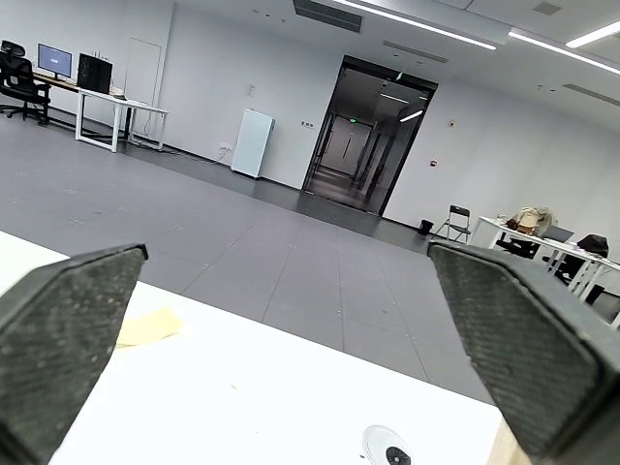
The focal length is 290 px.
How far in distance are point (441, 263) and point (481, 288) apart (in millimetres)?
19

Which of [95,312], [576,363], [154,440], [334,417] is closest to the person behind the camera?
[576,363]

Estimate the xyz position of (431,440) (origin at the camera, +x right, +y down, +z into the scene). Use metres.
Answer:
(0.154, 0.238, 0.351)

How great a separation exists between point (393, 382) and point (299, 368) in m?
0.145

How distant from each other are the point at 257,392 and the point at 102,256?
1.017 ft

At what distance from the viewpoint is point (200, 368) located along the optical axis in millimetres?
342

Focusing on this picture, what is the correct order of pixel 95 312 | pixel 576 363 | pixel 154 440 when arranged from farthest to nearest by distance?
pixel 154 440 → pixel 95 312 → pixel 576 363

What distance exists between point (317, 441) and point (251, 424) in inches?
2.78

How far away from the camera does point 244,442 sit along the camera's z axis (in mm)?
281

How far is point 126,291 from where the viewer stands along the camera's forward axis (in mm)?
86

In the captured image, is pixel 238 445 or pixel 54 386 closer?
pixel 54 386

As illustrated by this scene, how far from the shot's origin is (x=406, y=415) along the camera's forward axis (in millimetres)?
377

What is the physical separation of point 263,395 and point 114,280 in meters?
0.304

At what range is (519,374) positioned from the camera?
0.060 m

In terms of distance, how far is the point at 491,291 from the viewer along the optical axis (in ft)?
0.221

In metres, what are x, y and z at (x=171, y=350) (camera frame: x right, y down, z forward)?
(-0.158, 0.132, 0.355)

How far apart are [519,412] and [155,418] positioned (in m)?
0.309

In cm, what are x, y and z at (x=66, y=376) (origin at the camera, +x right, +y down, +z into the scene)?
(-5.2, 3.0, 6.4)

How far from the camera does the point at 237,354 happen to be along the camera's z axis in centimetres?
38.1

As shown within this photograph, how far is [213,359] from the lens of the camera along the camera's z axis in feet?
1.183

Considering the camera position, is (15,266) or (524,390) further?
(15,266)

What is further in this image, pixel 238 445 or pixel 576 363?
pixel 238 445

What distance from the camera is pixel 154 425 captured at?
0.879 feet
